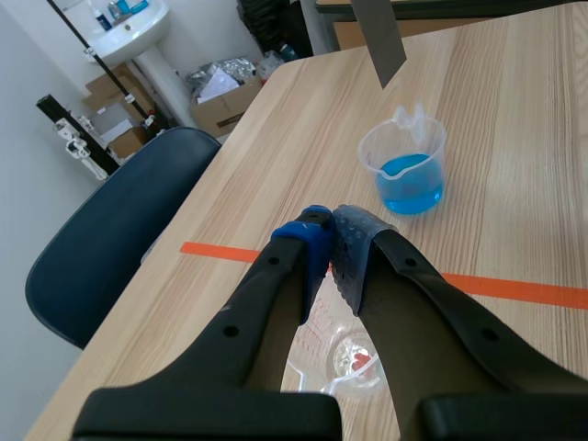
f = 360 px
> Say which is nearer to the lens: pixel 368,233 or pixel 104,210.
Pixel 368,233
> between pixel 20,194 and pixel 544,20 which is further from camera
Pixel 20,194
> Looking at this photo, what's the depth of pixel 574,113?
Approx. 17.2 inches
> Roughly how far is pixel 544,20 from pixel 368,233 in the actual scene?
Approx. 27.3 inches
